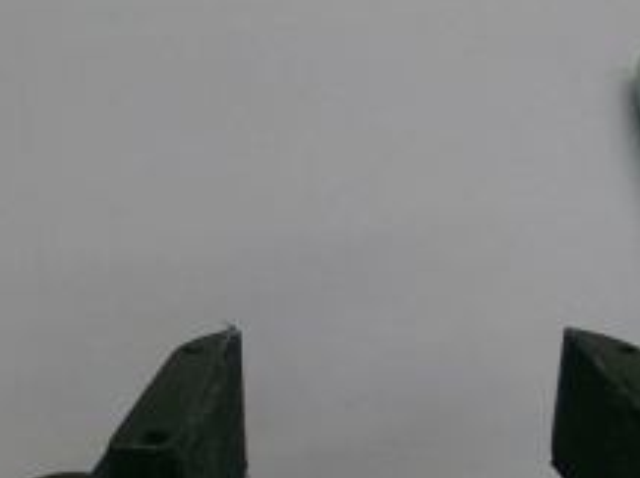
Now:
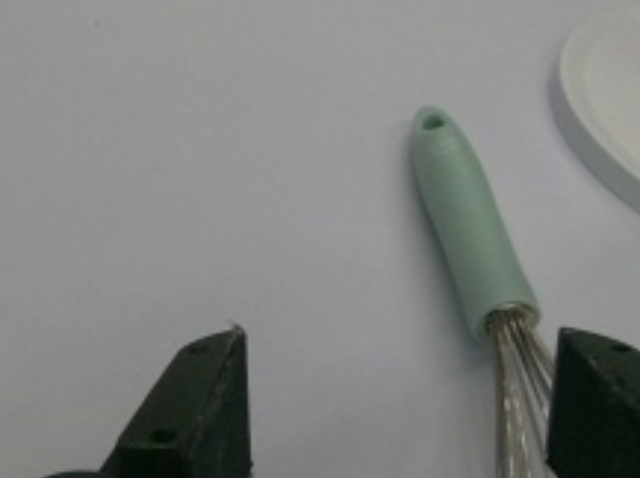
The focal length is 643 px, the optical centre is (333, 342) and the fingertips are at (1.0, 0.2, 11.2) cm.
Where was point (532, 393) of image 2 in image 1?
out of view
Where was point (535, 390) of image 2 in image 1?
out of view
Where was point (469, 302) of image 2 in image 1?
out of view
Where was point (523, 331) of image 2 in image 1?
out of view
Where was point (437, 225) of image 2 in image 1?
out of view
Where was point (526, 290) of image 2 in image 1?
out of view
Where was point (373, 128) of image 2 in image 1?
[587, 75]
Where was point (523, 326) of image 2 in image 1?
out of view
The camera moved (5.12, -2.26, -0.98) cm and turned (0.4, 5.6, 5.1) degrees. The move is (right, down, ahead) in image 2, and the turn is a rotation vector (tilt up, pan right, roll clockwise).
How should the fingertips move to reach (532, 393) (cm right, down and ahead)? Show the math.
Match in image 1: out of view, so can't triangulate
Depth ≈ 18.2 cm
Right of the camera = (x − centre x) × depth ÷ focal length = (532 − 333) × 18.2 ÷ 643 = 5.6 cm
Down from the camera = (y − centre y) × depth ÷ focal length = (393 − 342) × 18.2 ÷ 643 = 1.4 cm
From the fingertips = (right, down, depth) − fingertips = (5.6, 1.4, 18.2) − (1.0, 0.2, 11.2) = (4.6, 1.2, 7.0) cm
Would closing now pinch that exact spot? no
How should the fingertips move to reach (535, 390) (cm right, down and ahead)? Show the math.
Match in image 1: out of view, so can't triangulate
Depth ≈ 18.2 cm
Right of the camera = (x − centre x) × depth ÷ focal length = (535 − 333) × 18.2 ÷ 643 = 5.7 cm
Down from the camera = (y − centre y) × depth ÷ focal length = (390 − 342) × 18.2 ÷ 643 = 1.4 cm
From the fingertips = (right, down, depth) − fingertips = (5.7, 1.4, 18.2) − (1.0, 0.2, 11.2) = (4.7, 1.2, 7.0) cm
Would closing now pinch that exact spot? no
